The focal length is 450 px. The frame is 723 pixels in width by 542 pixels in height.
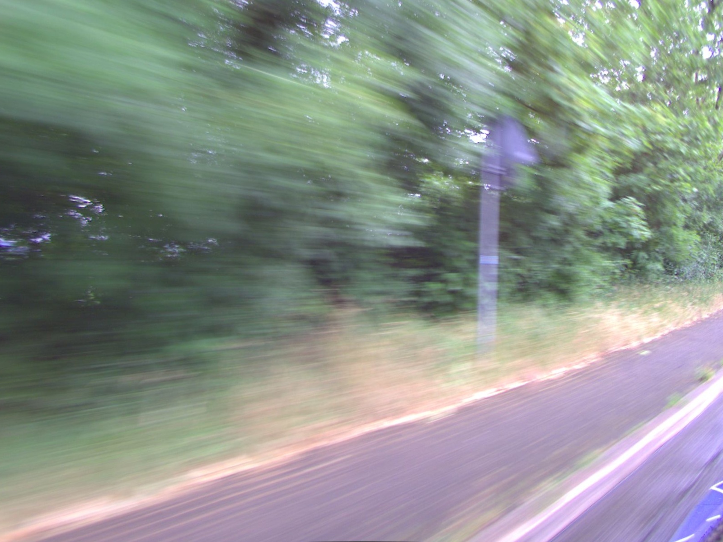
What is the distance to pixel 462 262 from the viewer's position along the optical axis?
757 centimetres

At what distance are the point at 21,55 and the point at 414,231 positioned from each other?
625cm

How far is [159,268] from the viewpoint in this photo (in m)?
3.73

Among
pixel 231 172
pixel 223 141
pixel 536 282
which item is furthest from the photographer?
pixel 536 282

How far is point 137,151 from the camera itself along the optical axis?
2461 mm

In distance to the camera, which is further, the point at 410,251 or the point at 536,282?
the point at 536,282

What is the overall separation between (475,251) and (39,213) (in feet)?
20.6

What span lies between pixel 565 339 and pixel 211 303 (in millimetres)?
5164

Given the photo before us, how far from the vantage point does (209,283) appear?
12.5 ft

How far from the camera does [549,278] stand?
9.12 m

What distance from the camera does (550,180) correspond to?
676 centimetres

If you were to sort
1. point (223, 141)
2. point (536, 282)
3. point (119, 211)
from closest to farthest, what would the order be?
point (223, 141) < point (119, 211) < point (536, 282)

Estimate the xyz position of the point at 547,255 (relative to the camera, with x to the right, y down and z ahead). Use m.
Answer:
(3.76, -0.30, 9.03)

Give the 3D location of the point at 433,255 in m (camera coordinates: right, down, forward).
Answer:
(1.24, -0.26, 7.70)

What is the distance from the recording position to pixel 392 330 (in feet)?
20.2

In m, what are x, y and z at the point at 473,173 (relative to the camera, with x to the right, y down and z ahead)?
(1.62, -1.35, 6.43)

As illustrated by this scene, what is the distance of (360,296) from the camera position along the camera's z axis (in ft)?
20.7

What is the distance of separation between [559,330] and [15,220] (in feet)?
19.5

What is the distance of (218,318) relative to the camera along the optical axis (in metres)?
4.11

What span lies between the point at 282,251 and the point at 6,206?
252cm

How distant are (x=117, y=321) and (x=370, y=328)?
131 inches

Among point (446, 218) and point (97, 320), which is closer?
point (97, 320)

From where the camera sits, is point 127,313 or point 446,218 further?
point 446,218
